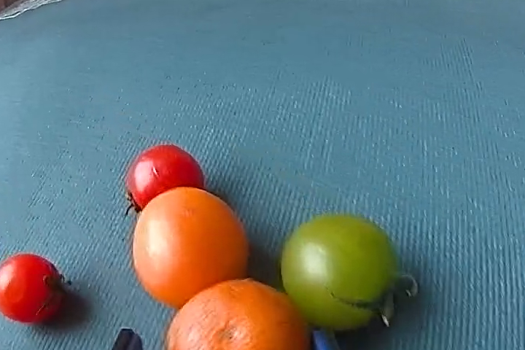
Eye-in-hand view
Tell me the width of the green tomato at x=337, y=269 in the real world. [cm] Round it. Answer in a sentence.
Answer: The green tomato at x=337, y=269 measures 3 cm across.
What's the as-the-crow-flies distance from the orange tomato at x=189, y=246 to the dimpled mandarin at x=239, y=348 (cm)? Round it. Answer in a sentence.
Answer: Measured in 3D, the distance from the orange tomato at x=189, y=246 to the dimpled mandarin at x=239, y=348 is 4 cm.
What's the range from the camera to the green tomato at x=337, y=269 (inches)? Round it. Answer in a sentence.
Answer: Looking through the camera, the green tomato at x=337, y=269 is about 5 in away.
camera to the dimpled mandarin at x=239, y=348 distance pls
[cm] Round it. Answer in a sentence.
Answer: The distance from the camera to the dimpled mandarin at x=239, y=348 is 11 cm.
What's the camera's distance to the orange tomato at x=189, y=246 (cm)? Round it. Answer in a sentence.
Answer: The orange tomato at x=189, y=246 has a depth from the camera of 13 cm.
